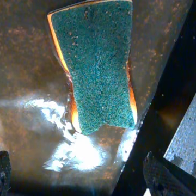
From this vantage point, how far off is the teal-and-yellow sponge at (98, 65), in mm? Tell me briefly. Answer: From the lens, the teal-and-yellow sponge at (98, 65) is about 117 mm away.
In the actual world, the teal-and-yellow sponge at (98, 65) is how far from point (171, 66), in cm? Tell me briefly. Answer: Going straight from the teal-and-yellow sponge at (98, 65) to point (171, 66) covers 6.8 cm.
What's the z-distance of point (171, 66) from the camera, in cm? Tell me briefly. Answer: The distance from the camera to point (171, 66) is 15.1 cm.
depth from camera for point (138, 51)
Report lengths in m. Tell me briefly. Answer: Measured from the camera, point (138, 51) is 0.147 m away.
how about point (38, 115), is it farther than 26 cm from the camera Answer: nope
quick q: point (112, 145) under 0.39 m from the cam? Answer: yep
